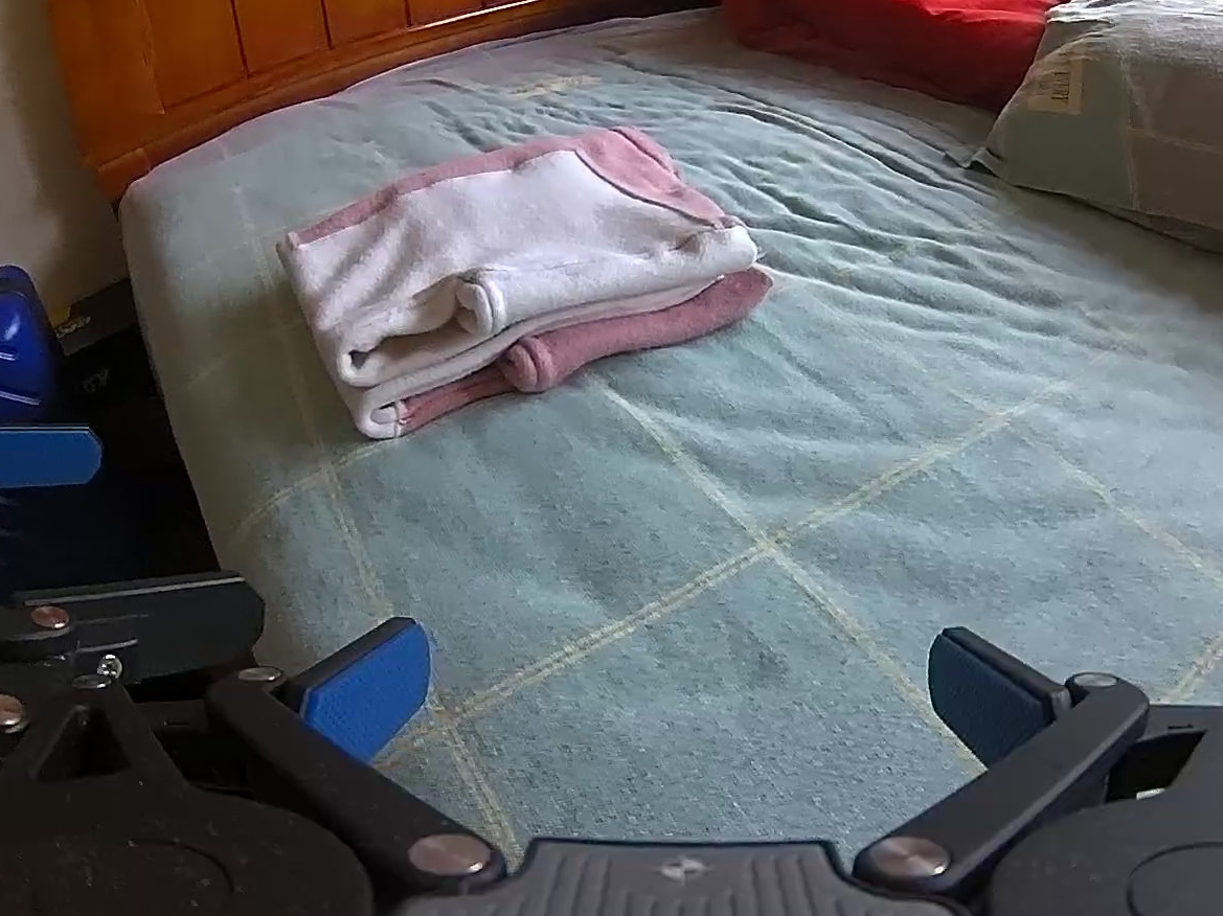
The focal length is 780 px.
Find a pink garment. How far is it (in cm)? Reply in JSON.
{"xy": [548, 357], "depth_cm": 37.9}
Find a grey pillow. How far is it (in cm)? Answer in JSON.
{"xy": [1193, 101], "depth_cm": 51.0}
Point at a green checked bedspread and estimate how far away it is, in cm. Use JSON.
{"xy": [682, 573], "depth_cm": 30.1}
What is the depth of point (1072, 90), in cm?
58.2
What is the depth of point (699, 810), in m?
0.228
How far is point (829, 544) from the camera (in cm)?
31.0
